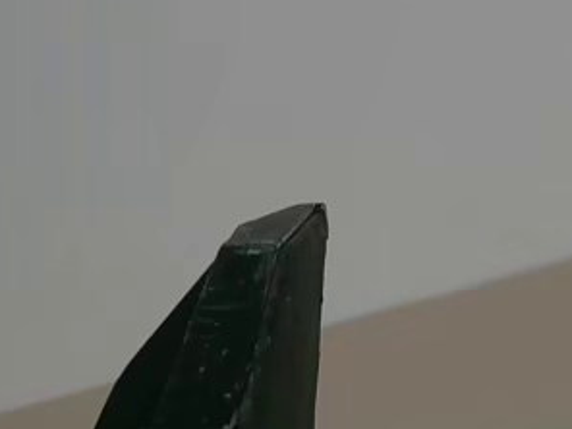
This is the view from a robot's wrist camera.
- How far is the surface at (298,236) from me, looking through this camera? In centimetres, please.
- Around 8.6 centimetres.
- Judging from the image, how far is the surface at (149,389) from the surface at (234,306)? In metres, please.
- Around 0.010 metres.
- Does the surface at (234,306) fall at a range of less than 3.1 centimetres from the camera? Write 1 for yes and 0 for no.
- 0
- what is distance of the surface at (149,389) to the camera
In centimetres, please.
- Around 6.8 centimetres.
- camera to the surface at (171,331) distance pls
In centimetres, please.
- Around 7.2 centimetres.
